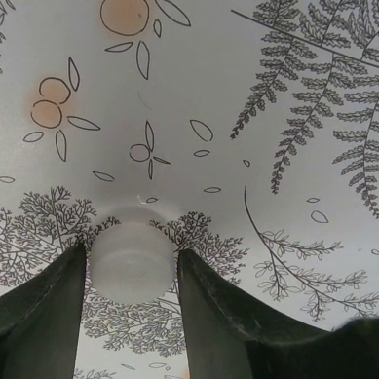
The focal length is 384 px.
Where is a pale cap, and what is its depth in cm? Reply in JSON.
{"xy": [130, 266], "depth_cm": 13.5}
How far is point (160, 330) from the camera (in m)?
0.181
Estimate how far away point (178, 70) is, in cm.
11.0
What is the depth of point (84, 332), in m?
0.181
